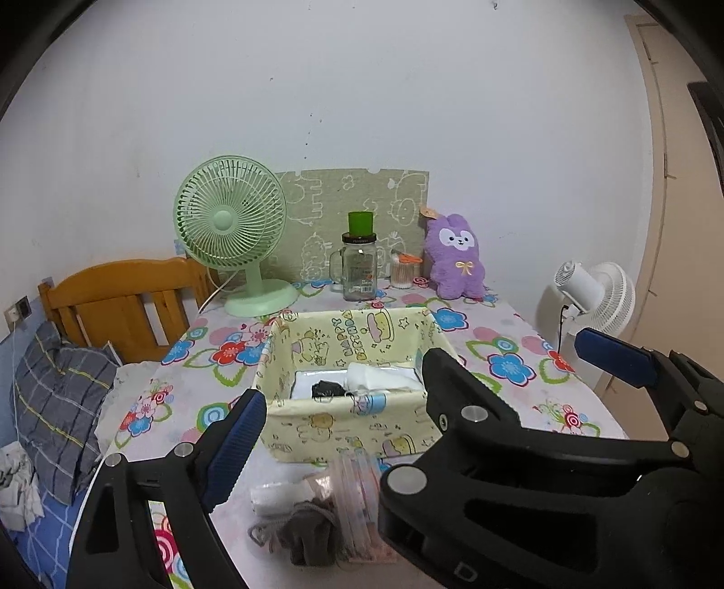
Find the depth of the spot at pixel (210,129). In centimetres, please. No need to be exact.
Depth: 50 centimetres.
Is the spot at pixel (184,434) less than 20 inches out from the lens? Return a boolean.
true
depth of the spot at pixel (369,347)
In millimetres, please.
About 364 millimetres from the camera.
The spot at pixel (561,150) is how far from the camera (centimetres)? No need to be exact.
It's roughly 59 centimetres from the lens.
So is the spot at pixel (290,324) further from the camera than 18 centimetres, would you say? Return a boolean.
true
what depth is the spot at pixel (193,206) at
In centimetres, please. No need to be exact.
The spot at pixel (193,206) sits about 39 centimetres away.
